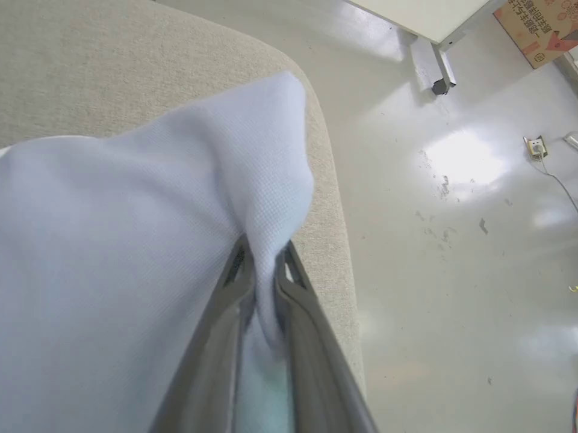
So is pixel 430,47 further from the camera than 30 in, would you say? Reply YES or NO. YES
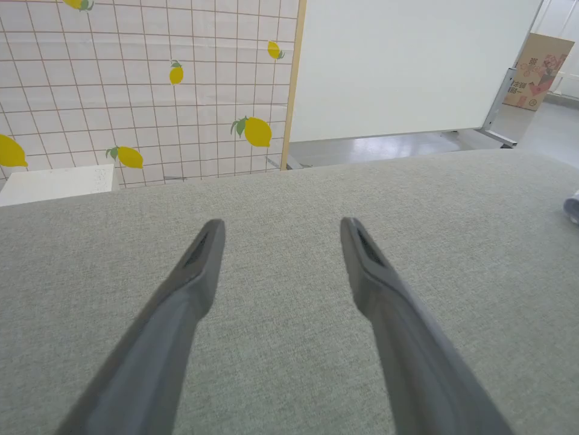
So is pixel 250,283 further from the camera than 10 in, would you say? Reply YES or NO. NO
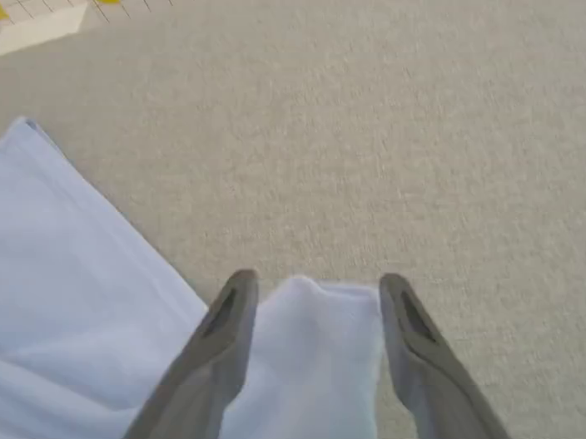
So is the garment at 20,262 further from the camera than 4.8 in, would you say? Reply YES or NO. YES
